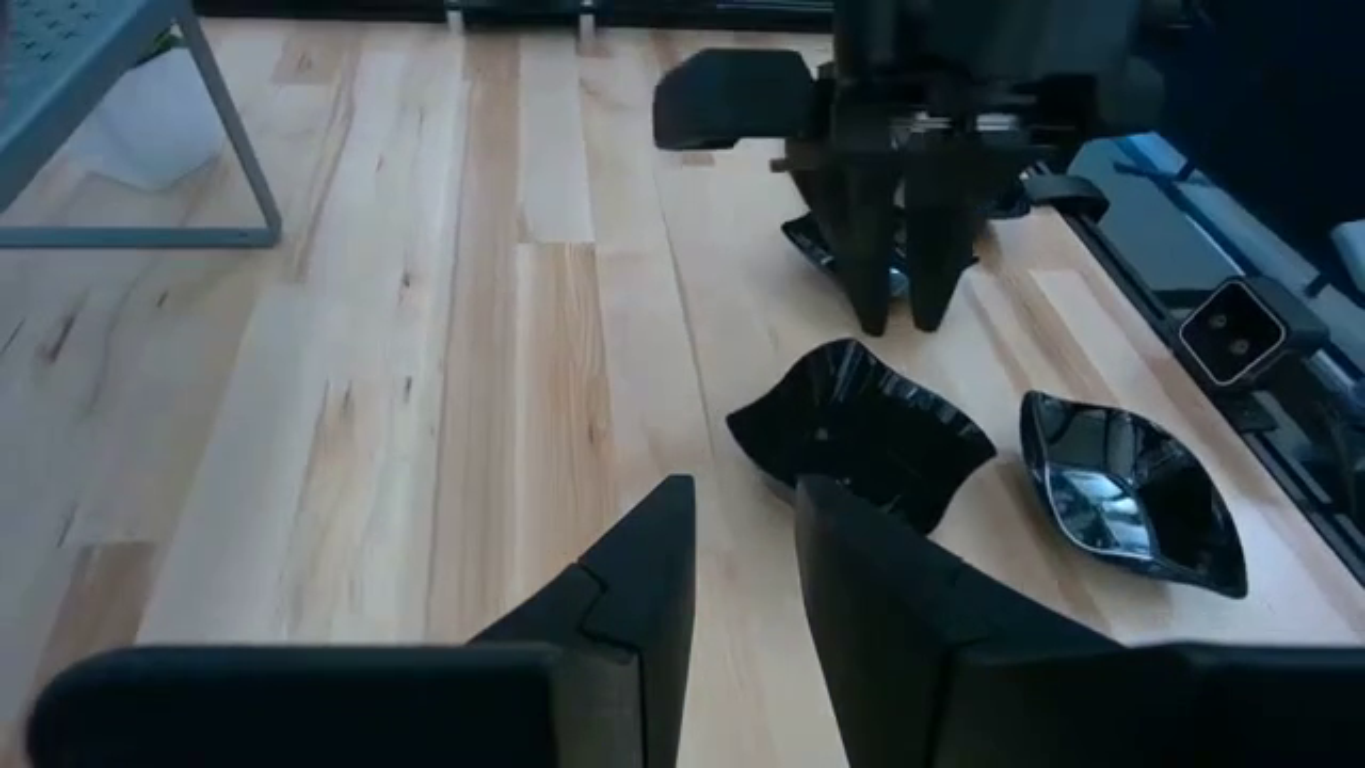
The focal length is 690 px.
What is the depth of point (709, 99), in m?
0.213
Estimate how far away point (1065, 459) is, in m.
0.305
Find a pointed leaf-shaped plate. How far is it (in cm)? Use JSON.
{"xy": [849, 425], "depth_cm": 31.7}
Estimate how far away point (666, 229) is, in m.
0.412
